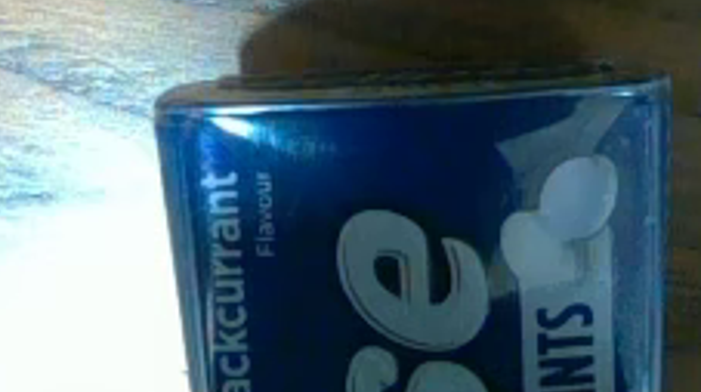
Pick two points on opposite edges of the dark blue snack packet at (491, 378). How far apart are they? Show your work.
Physical span ≈ 3.5 cm
Edges: (193, 378), (659, 378)
Apparent span = 659 - 193 = 466 px
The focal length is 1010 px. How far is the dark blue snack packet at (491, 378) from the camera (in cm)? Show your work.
Distance = focal length × physical span / apparent span = 1010 × 3.5 / 466 = 7.6 cm
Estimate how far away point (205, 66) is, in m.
0.097
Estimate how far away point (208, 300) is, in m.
0.074
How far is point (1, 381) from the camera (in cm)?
10.2
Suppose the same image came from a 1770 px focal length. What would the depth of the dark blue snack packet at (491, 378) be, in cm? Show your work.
Distance = focal length × physical span / apparent span = 1770 × 3.5 / 466 = 13.3 cm
